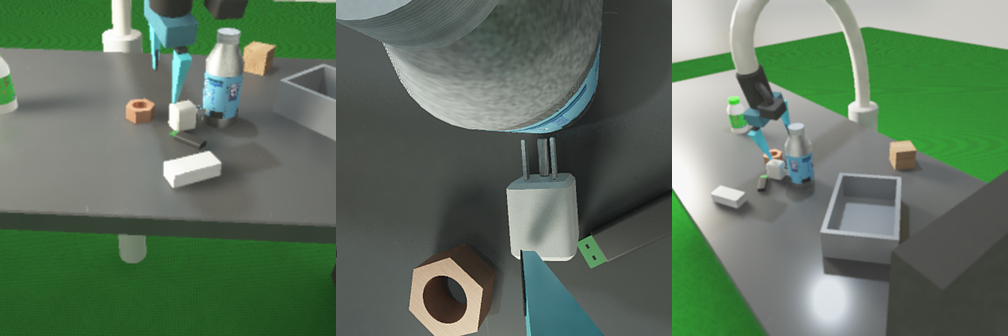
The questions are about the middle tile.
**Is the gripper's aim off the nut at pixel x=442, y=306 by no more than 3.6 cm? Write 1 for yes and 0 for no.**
0

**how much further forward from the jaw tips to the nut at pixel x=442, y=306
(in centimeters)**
Around 4.0 cm.

